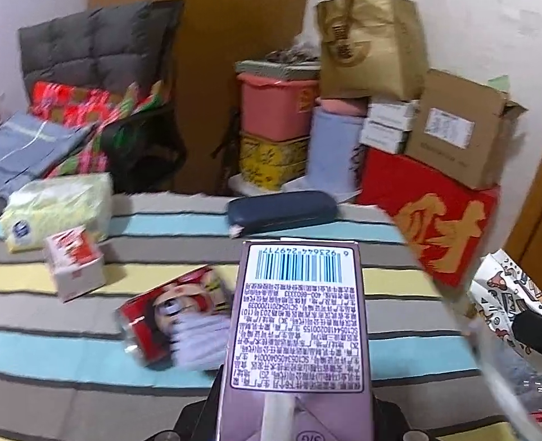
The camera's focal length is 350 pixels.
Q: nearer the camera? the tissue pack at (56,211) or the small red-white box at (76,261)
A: Should be the small red-white box.
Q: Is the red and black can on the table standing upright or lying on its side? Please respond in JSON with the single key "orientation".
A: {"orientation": "lying on its side"}
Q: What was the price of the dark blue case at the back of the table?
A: The price of the case cannot be determined from the photo.
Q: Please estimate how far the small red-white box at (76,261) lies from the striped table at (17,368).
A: Approximately 113 millimeters.
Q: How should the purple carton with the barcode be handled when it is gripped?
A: It should be gripped gently by its sides and kept upright, as squeezing too firmly could crush the carton.
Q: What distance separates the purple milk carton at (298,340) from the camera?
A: Roughly 84 millimeters.
